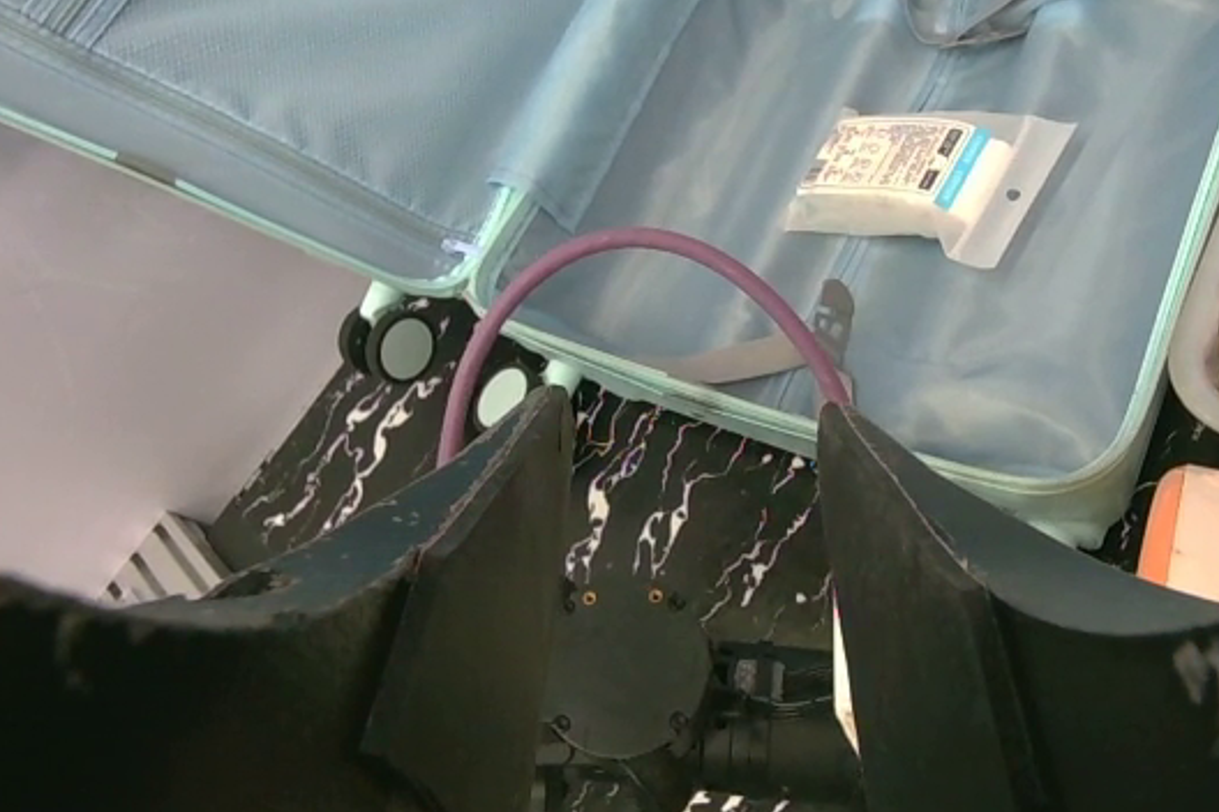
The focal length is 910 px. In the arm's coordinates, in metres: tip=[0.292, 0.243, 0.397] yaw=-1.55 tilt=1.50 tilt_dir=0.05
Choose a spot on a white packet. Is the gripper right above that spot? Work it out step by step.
White packet: pixel (950, 178)
Where the gripper would land: (1021, 760)
Offset right in the picture ~ 0.032 m, after correcting for the viewing angle (in raw pixels, the point is left of the landing spot)
Offset up in the picture ~ 0.301 m
Picture right, in the arm's axes = (cos(yaw), sin(yaw)) = (cos(-1.55), sin(-1.55)) = (0.021, -1.000)
Picture up, in the arm's axes = (-sin(yaw), cos(yaw)) = (1.000, 0.021)
Move = offset right * picture right + offset up * picture up = 0.032 * (0.021, -1.000) + 0.301 * (1.000, 0.021) = (0.302, -0.026) m
Target = tip + move = (0.292, 0.243) + (0.302, -0.026) = (0.594, 0.217) m
Length of the move = sqrt(0.302**2 + (-0.026)**2) = 0.303 m
Lined up (within 0.02 m)? 0.303 >= 0.02, so no
